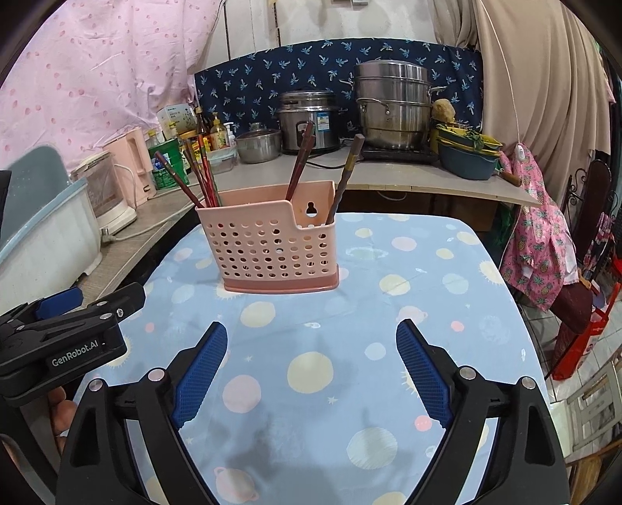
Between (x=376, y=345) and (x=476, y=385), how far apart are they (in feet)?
0.72

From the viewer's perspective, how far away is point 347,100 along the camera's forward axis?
3.078 feet

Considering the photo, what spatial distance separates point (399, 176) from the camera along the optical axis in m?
0.65

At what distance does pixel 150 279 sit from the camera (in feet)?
1.36

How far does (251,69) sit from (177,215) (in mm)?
896

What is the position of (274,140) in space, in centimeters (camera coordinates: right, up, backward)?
(-14.6, 46.7, -83.8)

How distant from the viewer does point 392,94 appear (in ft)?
1.96

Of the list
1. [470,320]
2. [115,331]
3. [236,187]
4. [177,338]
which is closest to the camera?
[115,331]

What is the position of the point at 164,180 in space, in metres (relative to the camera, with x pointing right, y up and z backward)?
(-0.509, 0.278, -0.683)

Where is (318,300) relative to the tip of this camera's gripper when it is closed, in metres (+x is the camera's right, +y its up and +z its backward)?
(0.007, -0.019, -0.212)

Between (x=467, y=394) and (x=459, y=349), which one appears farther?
(x=459, y=349)

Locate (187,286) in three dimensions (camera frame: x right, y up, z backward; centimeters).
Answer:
(-22.4, -4.5, -39.0)

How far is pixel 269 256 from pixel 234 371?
0.16 m

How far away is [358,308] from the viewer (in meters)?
0.32

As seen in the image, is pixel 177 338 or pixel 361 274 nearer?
pixel 177 338

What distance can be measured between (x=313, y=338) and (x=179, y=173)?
2.447ft

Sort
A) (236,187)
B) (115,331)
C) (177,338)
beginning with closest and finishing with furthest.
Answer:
(115,331) < (177,338) < (236,187)

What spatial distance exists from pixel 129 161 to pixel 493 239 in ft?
4.26

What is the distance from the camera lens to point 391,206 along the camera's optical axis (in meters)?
0.70

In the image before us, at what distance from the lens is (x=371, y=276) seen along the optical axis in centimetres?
36.9

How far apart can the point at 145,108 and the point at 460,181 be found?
4.096 feet

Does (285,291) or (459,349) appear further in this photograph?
(285,291)

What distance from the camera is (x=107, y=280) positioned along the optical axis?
0.33 meters

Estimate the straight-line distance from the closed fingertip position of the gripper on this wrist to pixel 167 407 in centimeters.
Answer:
8.7

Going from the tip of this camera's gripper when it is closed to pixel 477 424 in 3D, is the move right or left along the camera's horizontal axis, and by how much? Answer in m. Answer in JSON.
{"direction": "right", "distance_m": 0.047}

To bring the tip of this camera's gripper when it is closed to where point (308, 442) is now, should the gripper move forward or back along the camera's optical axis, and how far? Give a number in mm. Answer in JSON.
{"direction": "forward", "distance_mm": 60}

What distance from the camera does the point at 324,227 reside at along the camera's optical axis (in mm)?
297
